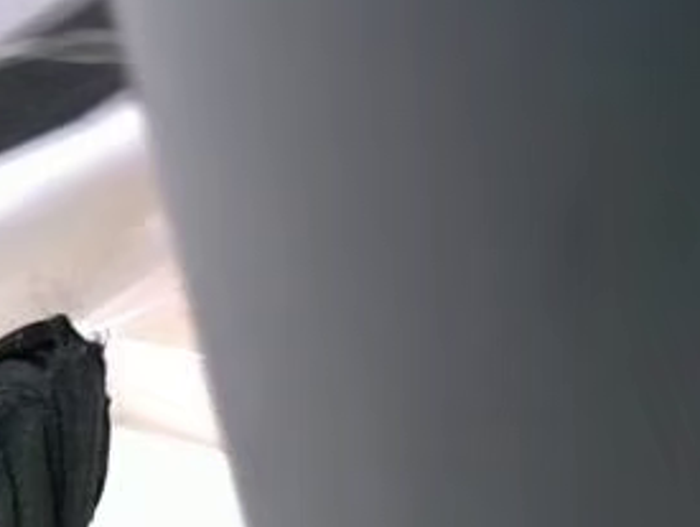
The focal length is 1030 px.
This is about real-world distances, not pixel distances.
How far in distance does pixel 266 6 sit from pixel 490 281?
0.014 meters

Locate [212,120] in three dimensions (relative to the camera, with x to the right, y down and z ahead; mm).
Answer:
(-6, -7, 47)

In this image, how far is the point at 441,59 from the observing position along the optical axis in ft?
0.131

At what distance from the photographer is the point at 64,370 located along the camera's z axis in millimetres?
95

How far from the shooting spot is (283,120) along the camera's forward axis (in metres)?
0.044

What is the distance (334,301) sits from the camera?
0.048 metres

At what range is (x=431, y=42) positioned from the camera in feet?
0.130

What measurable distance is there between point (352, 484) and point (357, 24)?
0.024 m

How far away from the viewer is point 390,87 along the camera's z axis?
0.135 feet

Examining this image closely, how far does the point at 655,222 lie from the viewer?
1.59 inches

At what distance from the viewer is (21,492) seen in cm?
7.9

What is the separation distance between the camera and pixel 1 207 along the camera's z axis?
0.391 metres

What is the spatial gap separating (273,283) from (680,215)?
0.063 feet

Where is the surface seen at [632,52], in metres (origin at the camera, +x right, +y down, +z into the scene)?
(0.010, -0.008, 0.038)

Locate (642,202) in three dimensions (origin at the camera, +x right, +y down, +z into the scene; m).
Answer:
(0.011, -0.002, 0.040)
